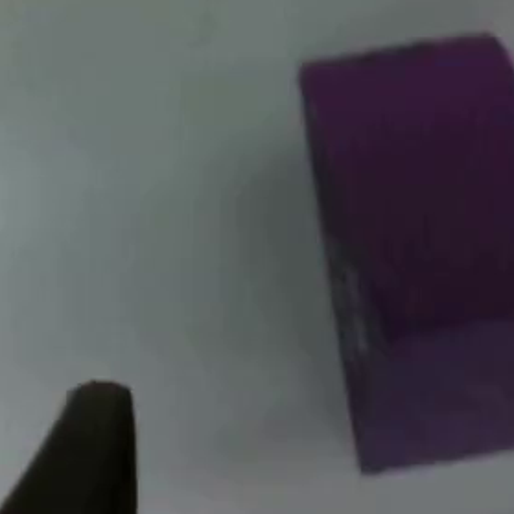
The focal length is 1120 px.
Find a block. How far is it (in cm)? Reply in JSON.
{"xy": [446, 245], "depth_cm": 13.7}
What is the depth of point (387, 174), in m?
0.146
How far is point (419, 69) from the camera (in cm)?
15.7
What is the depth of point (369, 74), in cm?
15.7
